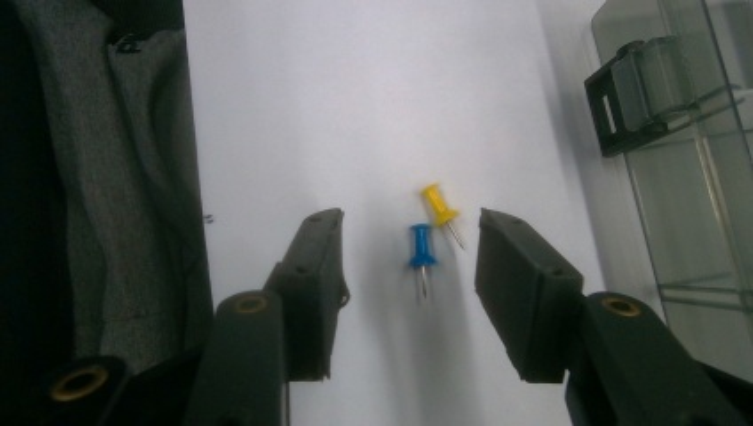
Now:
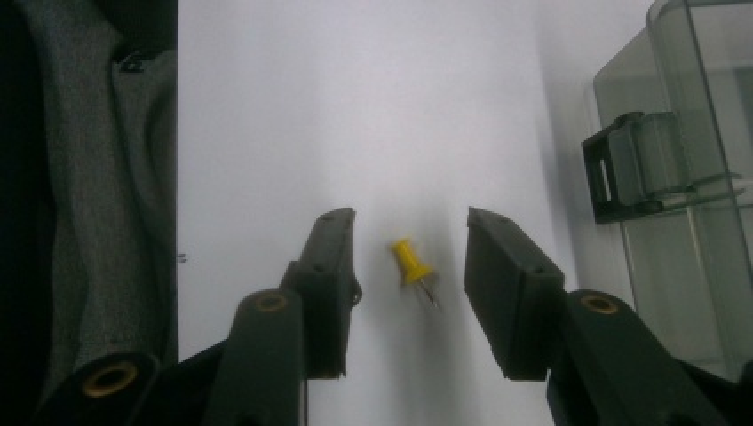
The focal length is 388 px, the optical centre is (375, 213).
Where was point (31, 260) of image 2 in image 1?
[47, 243]
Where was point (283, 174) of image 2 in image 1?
[300, 131]
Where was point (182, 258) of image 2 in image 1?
[208, 219]
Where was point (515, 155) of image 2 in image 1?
[521, 99]
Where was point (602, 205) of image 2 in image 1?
[608, 137]
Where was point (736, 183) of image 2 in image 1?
[736, 94]
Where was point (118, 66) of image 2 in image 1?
[113, 48]
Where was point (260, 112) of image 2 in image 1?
[272, 73]
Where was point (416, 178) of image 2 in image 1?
[428, 126]
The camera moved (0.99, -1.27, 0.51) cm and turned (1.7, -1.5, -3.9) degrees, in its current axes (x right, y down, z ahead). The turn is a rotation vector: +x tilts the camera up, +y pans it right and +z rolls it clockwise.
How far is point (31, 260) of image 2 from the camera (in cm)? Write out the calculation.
Match in image 1: (47, 243)
Lens distortion: small
Corrected for the turn = (47, 243) rotated by (-1.7, 1.5, 3.9) degrees = (62, 232)
Parallax in x = 62 - 31 = 31 px
Pixels from centre = 62 - 375 = -313 px
Depth = (focal length · move right - pixels from centre · move ahead) / parallax = (388 · 0.99 - (-313) · 0.51) / 31 = (384.12 - (-159.63)) / 31 = 543.75 / 31 = 17.5 cm
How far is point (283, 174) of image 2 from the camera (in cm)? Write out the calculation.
Match in image 1: (300, 131)
Lens distortion: small
Corrected for the turn = (300, 131) rotated by (-1.7, 1.5, 3.9) degrees = (316, 139)
Parallax in y = 139 - 174 = -35 px
Pixels from centre = 139 - 213 = -74 px
Depth = (focal length · move down - pixels from centre · move ahead) / parallax = (388 · (-1.27) - (-74) · 0.51) / (-35) = (-492.76 - (-37.74)) / (-35) = -455.02 / (-35) = 13.0 cm
